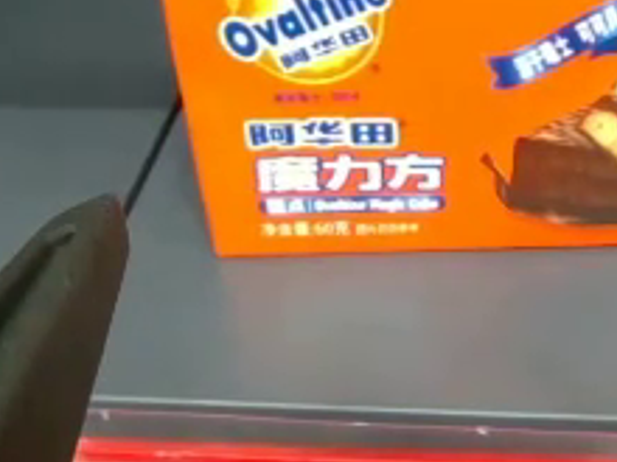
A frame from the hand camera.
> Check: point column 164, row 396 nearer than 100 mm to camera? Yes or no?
No.
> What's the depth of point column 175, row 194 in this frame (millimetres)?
It's roughly 325 mm from the lens.
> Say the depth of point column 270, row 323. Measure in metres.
Approximately 0.270 m.
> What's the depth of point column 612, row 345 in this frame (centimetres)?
The camera is 24.9 cm from point column 612, row 345.
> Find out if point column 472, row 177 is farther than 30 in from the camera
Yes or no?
No.
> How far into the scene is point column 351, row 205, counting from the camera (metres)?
0.283 m from the camera.
